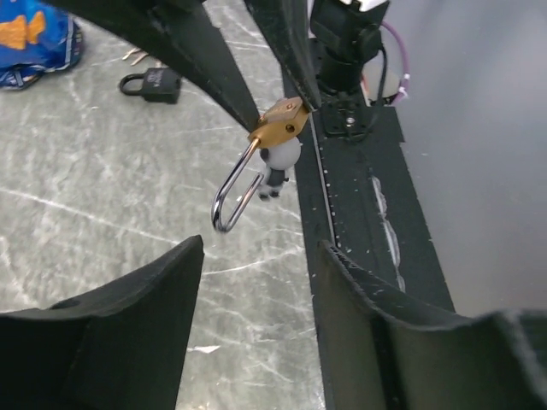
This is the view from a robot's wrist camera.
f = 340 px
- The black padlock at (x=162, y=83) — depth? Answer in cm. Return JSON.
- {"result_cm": 47.3}
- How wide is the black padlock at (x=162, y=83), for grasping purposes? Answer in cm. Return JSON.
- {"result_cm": 4.9}
